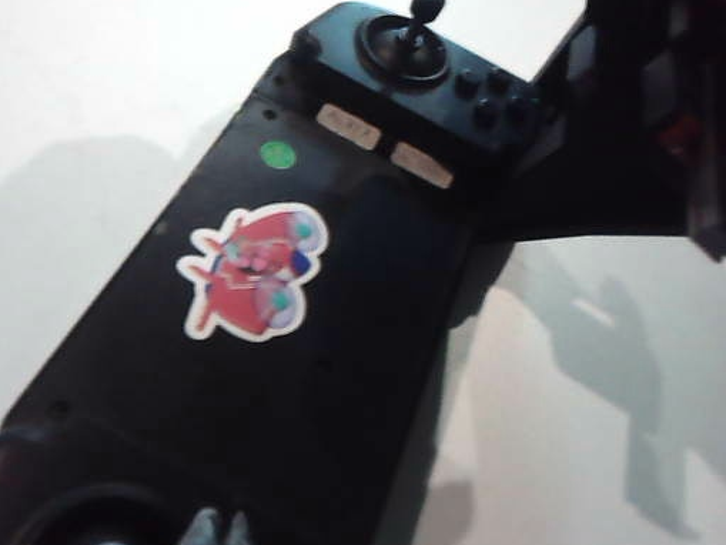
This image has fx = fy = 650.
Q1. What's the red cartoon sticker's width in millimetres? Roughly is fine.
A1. 35

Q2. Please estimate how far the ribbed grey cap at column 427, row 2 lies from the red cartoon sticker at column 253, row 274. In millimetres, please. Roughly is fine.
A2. 95

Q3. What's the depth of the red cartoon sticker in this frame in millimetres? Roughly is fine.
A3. 161

